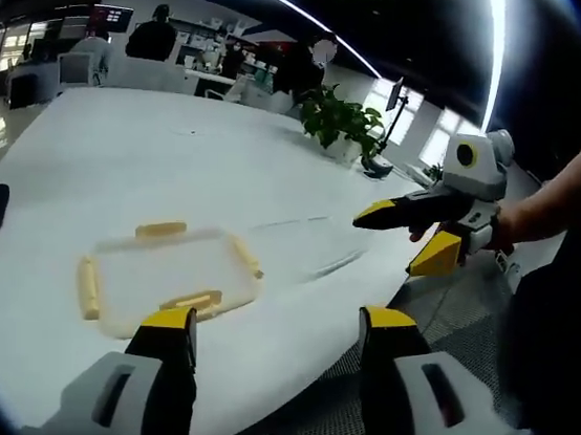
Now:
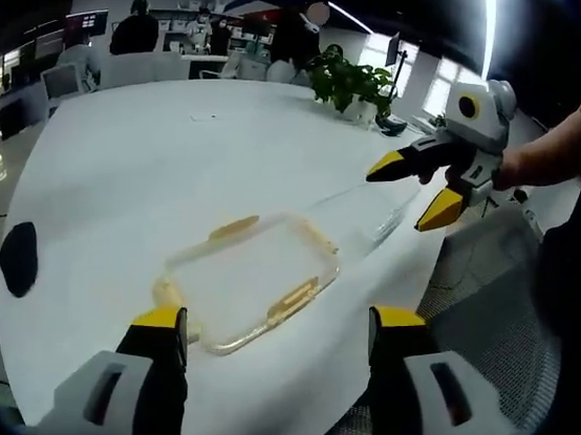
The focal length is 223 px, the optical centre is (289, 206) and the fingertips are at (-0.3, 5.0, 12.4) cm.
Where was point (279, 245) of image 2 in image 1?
[206, 258]
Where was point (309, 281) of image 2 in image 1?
[209, 293]
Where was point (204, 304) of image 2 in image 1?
[116, 289]
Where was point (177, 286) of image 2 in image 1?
[96, 266]
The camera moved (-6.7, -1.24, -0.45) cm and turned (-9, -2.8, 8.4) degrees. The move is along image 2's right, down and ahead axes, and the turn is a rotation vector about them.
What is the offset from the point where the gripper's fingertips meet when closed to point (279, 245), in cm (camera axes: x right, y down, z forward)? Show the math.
In image 1: (206, 258)
Lens distortion: too large to triangulate
Depth ≈ 25.5 cm
Right of the camera = (x - centre x) · depth / focal length = (279 - 289) · 25.5 / 223 = -1.1 cm
Down from the camera = (y - centre y) · depth / focal length = (245 - 206) · 25.5 / 223 = 4.5 cm
From the fingertips = (right, down, depth) - fingertips = (-1.1, 4.5, 25.5) - (-0.3, 5.0, 12.4) = (-0.8, -0.5, 13.1) cm
Between the fingers? no
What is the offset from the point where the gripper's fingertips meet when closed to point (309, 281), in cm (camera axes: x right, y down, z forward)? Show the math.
In image 1: (209, 293)
Lens distortion: too large to triangulate
Depth ≈ 19.1 cm
Right of the camera ≈ 1.8 cm
Down from the camera ≈ 6.7 cm
From the fingertips = (right, down, depth) - fingertips = (1.8, 6.7, 19.1) - (-0.3, 5.0, 12.4) = (2.1, 1.7, 6.7) cm
Between the fingers? no
